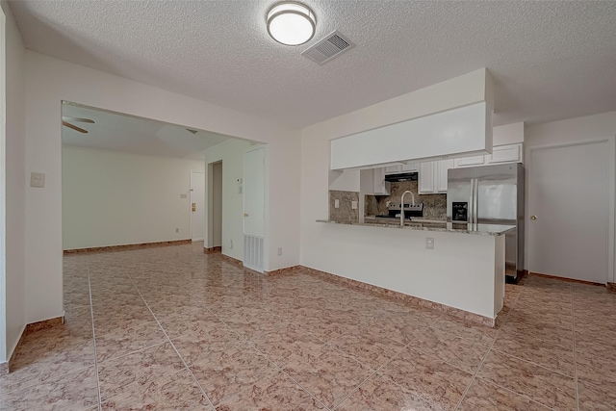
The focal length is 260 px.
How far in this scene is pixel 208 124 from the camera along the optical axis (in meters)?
3.31

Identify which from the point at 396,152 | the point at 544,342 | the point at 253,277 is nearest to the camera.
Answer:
the point at 544,342

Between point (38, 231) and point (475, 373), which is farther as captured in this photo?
point (38, 231)

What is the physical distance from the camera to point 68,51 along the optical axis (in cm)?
222

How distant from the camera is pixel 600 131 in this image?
3627mm

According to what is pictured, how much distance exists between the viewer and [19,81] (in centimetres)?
203

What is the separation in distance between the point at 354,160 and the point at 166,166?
19.1ft

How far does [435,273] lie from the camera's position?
9.23 feet

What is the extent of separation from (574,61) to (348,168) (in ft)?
8.03

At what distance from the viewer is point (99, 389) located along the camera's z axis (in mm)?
1543

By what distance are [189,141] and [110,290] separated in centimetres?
317

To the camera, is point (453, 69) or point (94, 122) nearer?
point (453, 69)

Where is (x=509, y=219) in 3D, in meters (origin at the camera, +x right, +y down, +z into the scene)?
(2.96, 0.21, 3.76)

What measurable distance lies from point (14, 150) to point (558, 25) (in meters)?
4.04

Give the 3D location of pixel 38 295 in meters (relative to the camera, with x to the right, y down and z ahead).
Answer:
(-2.35, 0.78, 2.25)

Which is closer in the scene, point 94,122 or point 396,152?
point 396,152

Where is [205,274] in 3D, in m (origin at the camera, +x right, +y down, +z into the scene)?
(-1.63, 1.10, 4.09)

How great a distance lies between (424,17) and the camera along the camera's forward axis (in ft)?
5.80

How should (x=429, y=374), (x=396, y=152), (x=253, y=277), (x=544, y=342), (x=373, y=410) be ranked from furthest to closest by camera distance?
1. (x=253, y=277)
2. (x=396, y=152)
3. (x=544, y=342)
4. (x=429, y=374)
5. (x=373, y=410)

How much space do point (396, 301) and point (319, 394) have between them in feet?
5.83

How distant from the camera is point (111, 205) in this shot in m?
6.30

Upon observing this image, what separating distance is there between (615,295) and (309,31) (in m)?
4.83

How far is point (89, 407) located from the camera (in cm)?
140
